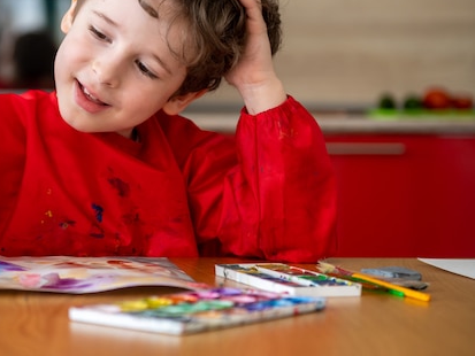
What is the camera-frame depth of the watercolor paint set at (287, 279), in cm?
87.7
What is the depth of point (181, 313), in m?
0.707
